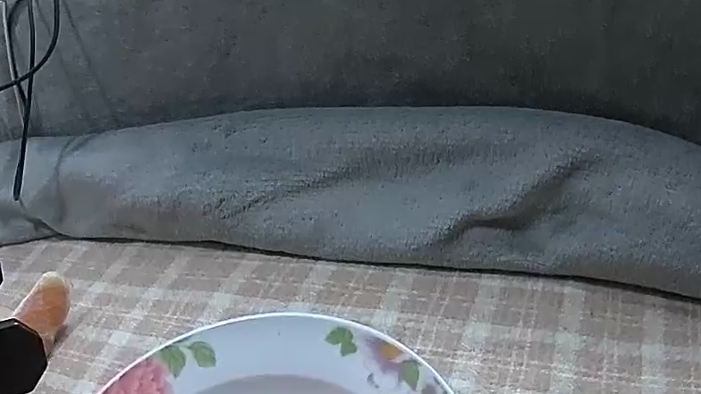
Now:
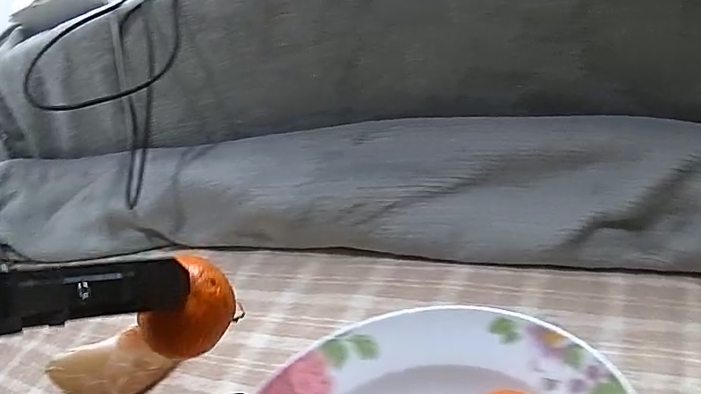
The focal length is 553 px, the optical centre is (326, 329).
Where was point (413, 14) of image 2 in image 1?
[284, 0]
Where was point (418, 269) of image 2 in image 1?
[281, 265]
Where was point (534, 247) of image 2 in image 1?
[401, 246]
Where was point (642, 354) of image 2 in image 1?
[505, 365]
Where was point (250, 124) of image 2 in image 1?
[130, 113]
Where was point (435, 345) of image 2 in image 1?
[273, 353]
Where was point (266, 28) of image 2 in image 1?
[141, 16]
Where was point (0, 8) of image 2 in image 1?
out of view
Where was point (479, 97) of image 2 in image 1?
[353, 86]
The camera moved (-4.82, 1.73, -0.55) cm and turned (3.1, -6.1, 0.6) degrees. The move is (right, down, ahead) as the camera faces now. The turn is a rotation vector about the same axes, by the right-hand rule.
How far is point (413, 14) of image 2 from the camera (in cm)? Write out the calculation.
Same point in image 1: (284, 0)
Lens distortion: too large to triangulate
Estimated depth ≈ 28.8 cm
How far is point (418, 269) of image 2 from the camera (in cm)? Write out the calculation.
Same point in image 1: (281, 265)
Lens distortion: small
Corrected for the turn = (281, 265) rotated by (-3.1, 6.1, -0.6) degrees = (340, 295)
Disparity in x = 340 - 418 = -78 px
Pixels from centre = 340 - 326 = 14 px
Depth = (focal length × move right - pixels from centre × move ahead) / disparity = (553 × (-4.82) - 14 × (-0.55)) / (-78) = (-2665.46 - (-7.7)) / (-78) = -2657.76 / (-78) = 34.1 cm
